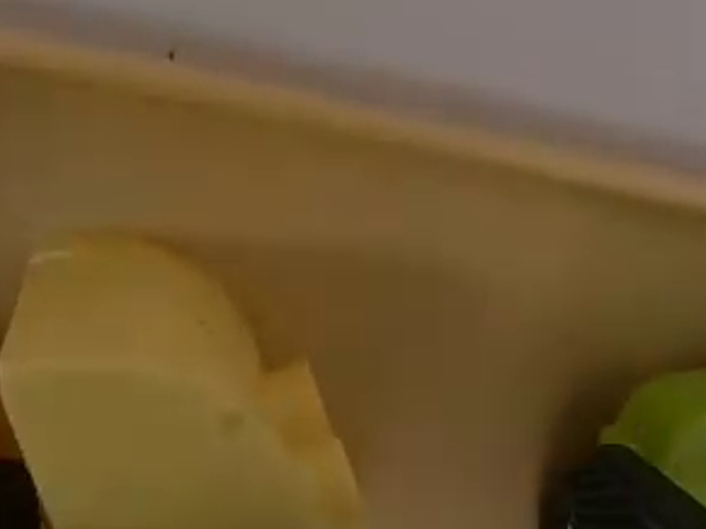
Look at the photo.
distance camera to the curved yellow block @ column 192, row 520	8.3 centimeters
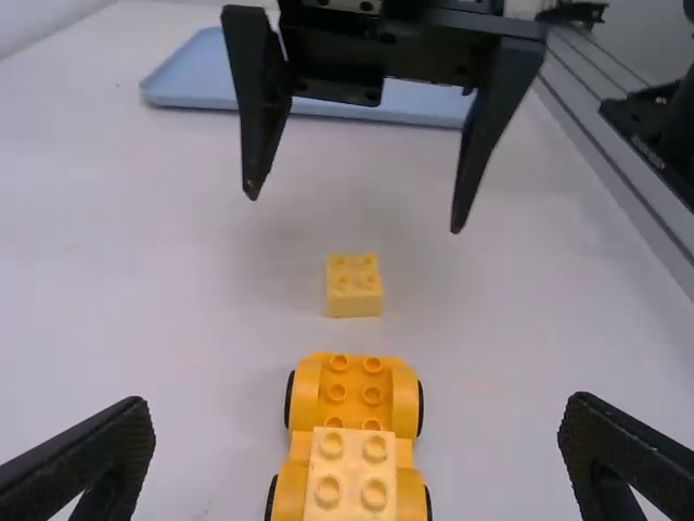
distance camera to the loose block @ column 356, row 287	24.7 centimeters
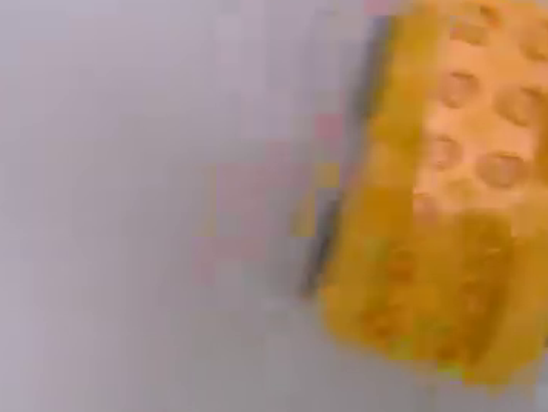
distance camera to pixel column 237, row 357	16.9 centimeters
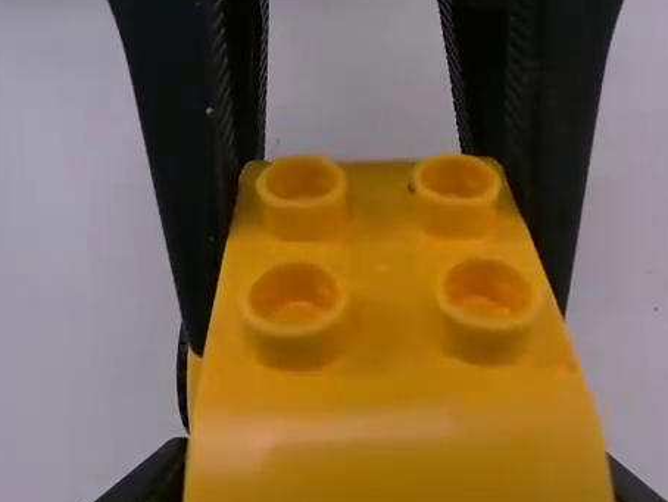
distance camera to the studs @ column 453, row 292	6.4 centimeters
